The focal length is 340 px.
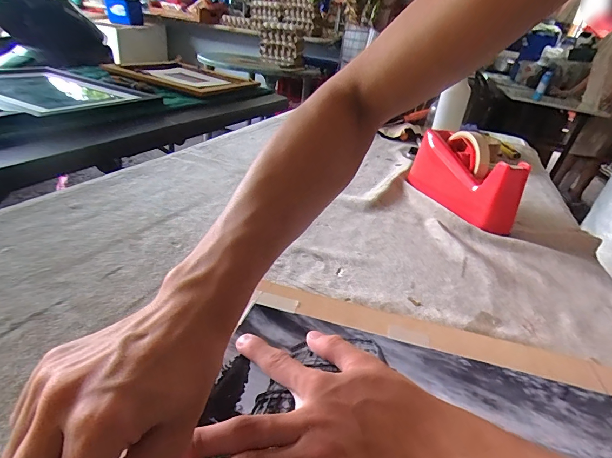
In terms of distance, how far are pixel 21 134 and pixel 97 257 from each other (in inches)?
14.98

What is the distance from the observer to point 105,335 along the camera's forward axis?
18.1cm

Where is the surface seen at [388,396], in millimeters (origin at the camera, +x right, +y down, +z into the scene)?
(50, 101, 205)

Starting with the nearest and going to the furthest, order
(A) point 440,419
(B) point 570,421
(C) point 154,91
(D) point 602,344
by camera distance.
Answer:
1. (A) point 440,419
2. (B) point 570,421
3. (D) point 602,344
4. (C) point 154,91

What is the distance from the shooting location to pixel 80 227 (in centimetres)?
39.1

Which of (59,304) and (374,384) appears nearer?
(374,384)

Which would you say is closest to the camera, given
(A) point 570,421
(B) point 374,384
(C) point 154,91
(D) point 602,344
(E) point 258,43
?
(B) point 374,384

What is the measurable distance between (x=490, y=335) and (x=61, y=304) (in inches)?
15.05

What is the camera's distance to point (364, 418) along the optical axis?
19.5cm

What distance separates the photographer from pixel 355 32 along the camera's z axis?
2.37 meters

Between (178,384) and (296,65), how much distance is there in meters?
2.74

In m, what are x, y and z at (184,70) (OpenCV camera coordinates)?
(-0.455, -0.592, 1.263)

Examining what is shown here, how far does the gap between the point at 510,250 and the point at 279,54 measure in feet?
8.16

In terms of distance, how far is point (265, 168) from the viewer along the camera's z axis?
0.827 feet

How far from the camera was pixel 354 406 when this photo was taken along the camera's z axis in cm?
20.2

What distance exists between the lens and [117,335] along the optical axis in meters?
0.18

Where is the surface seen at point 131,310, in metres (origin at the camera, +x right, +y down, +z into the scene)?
(-0.152, 0.071, 0.296)

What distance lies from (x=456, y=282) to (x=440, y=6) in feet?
0.90

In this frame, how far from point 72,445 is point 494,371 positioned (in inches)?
11.20

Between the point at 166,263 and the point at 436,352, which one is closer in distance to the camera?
the point at 436,352

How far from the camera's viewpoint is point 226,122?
914 millimetres

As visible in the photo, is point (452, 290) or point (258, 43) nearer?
point (452, 290)

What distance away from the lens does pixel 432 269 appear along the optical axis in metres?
0.40
